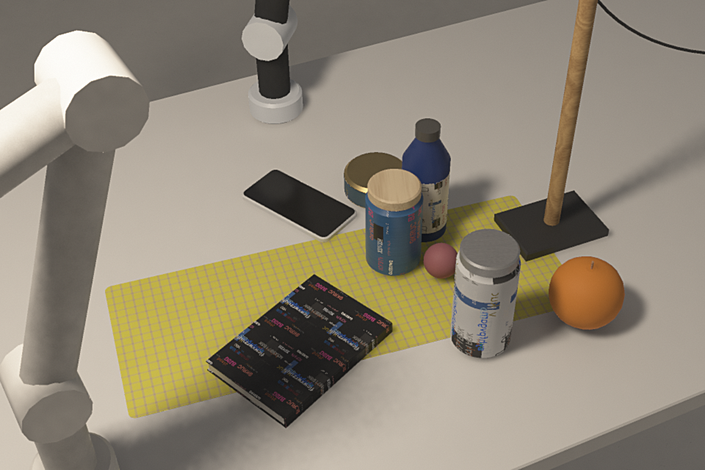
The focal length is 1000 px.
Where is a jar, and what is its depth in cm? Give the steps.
Pixel: (393, 222)
Edges: (393, 169), (393, 275)
Span in pixels = 275 − 169 = 106 px
Physical span ≈ 12.9 cm
Depth = focal length × physical span / span in pixels = 1000 × 12.9 / 106 = 121.7 cm
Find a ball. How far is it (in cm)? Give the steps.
Pixel: (440, 260)
Edges: (440, 243), (440, 277)
Span in pixels = 277 − 243 = 34 px
Physical span ≈ 4.1 cm
Depth = focal length × physical span / span in pixels = 1000 × 4.1 / 34 = 120.6 cm
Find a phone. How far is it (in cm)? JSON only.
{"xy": [299, 205], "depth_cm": 129.2}
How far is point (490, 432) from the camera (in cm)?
103.8
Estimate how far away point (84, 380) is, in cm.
109.6
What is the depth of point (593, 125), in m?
1.424
